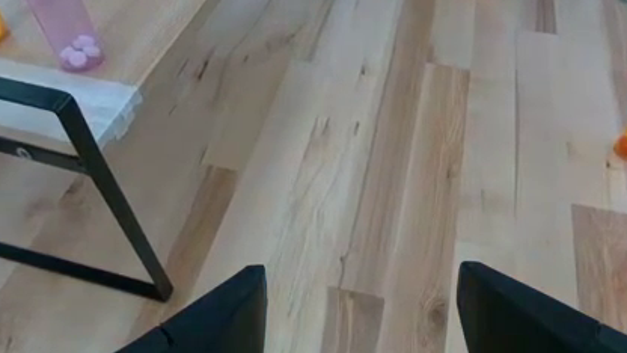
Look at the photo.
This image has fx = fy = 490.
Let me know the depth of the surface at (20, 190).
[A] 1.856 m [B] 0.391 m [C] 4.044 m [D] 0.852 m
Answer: B
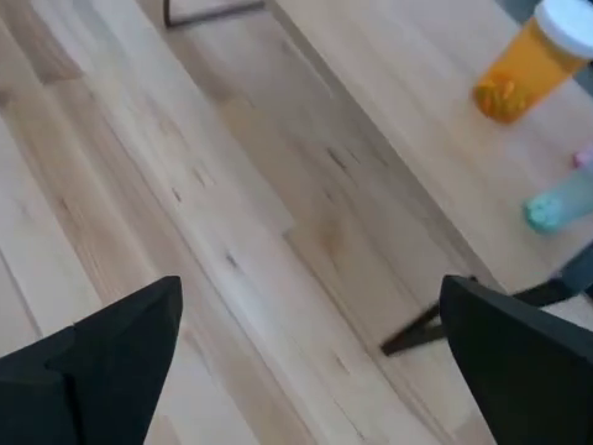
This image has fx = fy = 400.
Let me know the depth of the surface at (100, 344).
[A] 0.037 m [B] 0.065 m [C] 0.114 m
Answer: B
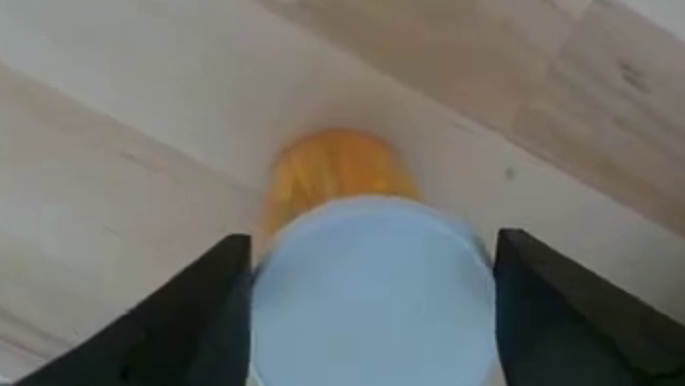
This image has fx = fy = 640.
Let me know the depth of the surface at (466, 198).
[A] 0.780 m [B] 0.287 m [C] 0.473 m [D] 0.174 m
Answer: D
